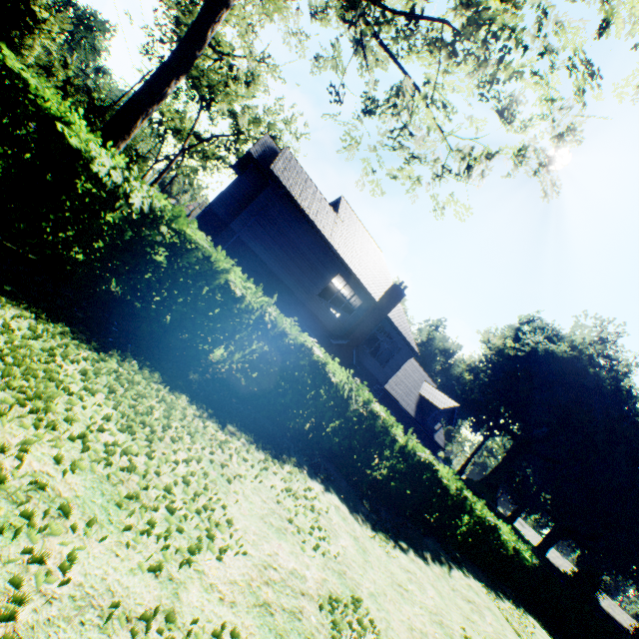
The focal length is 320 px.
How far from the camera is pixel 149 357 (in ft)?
19.5

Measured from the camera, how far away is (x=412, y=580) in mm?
8000

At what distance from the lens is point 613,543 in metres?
48.4

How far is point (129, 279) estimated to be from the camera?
6.50 meters

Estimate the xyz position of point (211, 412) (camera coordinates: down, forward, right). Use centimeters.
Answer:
(182, 621, -211)

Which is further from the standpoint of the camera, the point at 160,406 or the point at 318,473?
the point at 318,473

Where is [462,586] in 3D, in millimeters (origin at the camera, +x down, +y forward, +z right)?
(9019, 10789, 4838)

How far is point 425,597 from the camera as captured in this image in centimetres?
769

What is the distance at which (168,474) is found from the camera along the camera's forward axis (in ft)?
12.9

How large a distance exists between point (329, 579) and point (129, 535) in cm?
328

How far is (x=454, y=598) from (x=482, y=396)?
162 feet

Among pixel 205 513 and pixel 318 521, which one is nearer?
pixel 205 513

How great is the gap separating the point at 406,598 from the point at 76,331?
832cm

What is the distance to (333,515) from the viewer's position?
6.84 meters

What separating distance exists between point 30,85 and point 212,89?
5489 millimetres

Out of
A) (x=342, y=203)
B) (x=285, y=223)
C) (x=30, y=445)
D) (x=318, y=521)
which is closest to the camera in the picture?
(x=30, y=445)

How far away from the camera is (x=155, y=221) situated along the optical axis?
6.92 m

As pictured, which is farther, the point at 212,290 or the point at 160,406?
the point at 212,290

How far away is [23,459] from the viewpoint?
2.67 meters

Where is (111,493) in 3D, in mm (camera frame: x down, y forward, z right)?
(1697, 3111, -2027)

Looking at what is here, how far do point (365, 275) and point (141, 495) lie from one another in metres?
18.8

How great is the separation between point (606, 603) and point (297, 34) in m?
81.3

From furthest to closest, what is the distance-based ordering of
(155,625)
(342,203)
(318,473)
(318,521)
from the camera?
(342,203)
(318,473)
(318,521)
(155,625)
